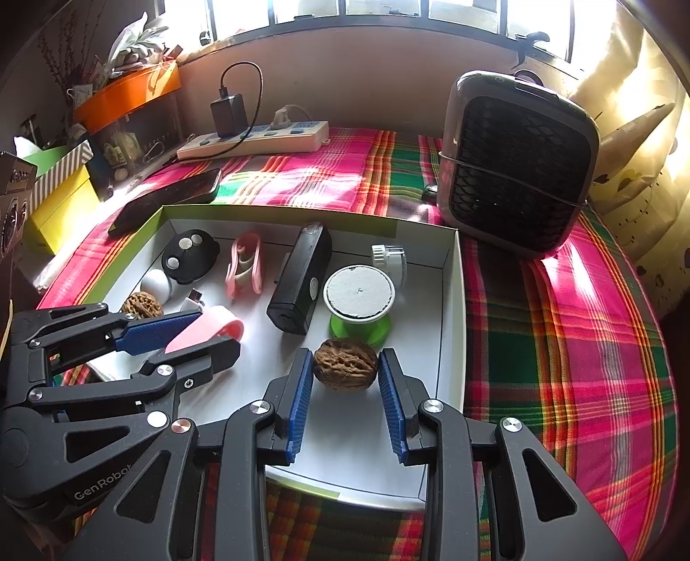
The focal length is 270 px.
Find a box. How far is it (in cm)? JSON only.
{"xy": [346, 460], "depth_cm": 10.4}
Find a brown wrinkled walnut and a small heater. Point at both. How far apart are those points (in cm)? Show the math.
Brown wrinkled walnut: at (346, 365), depth ≈ 11.0 cm
Small heater: at (518, 154), depth ≈ 12.6 cm
Gap in the image plane ≈ 16.1 cm
Depth gap = 12.6 - 11.0 = 1.6 cm
Distance = √(gap in the image plane² + depth gap²) = √(16.1² + 1.6²) = 16.2 cm
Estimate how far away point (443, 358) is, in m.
0.128
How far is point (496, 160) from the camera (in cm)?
13.8
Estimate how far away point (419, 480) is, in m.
0.095
